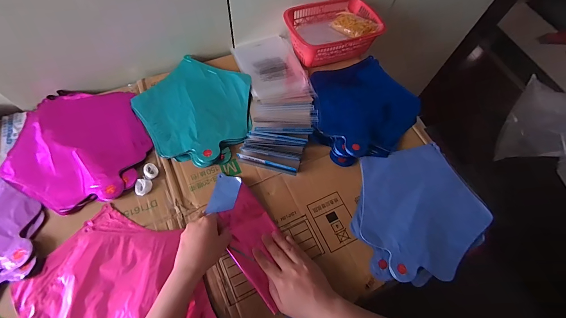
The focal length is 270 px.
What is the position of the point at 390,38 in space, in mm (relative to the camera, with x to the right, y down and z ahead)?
(510, -571, 1285)

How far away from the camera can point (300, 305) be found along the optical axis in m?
0.393

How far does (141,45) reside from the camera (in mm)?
603

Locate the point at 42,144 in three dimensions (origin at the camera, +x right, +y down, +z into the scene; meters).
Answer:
(-0.450, -0.027, 0.507)

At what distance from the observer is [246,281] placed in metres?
0.440

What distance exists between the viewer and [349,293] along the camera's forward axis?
0.445 meters

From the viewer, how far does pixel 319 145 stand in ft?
1.801

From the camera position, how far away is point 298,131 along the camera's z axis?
1.694ft

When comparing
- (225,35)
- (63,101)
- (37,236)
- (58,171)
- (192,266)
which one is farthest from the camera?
(225,35)

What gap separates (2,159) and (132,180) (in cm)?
25.0

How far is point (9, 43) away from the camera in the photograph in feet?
1.501

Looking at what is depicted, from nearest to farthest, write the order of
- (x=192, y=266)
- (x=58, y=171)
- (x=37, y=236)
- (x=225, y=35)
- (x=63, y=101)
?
(x=192, y=266), (x=37, y=236), (x=58, y=171), (x=63, y=101), (x=225, y=35)

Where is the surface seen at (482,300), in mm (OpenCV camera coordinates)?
(1302, 923, 1769)

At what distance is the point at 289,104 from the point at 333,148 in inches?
5.16

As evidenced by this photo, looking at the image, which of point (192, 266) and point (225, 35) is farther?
point (225, 35)

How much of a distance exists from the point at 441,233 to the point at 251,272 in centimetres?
34.2

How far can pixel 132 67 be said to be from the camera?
1.982 feet

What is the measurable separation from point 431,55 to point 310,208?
3.628ft

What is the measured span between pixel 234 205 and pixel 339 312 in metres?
0.232

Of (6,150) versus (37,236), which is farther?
(6,150)

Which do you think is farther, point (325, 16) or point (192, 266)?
point (325, 16)

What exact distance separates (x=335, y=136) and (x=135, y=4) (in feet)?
1.649

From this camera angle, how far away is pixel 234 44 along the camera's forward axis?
669 mm
